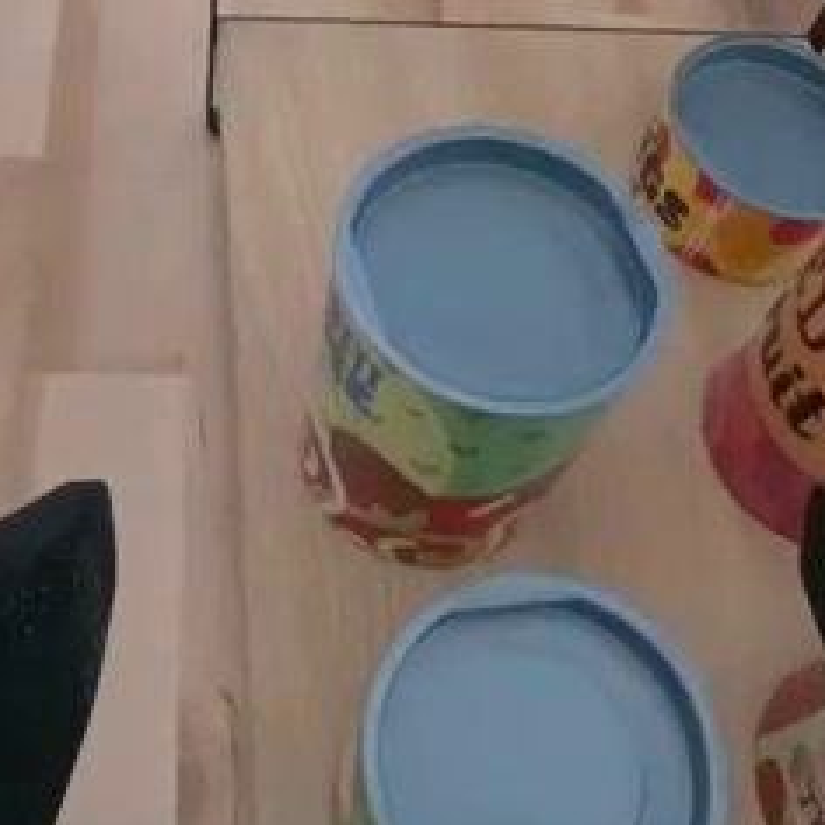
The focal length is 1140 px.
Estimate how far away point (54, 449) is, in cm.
31.6
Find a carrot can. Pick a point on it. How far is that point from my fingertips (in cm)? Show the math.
Where the fingertips would meet: at (478, 522), depth ≈ 10.9 cm
Carrot can: at (763, 145), depth ≈ 31.1 cm
Ahead = object depth - fingertip depth = 31.1 - 10.9 = 20.2 cm
Right of the fingertips ≈ 9.8 cm
Down from the fingertips ≈ -6.9 cm
Distance = √(ahead² + right² + down²) = √(20.2² + 9.8² + (-6.9)²) = 23.5 cm
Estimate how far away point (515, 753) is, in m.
0.197
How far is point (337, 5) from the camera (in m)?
0.416
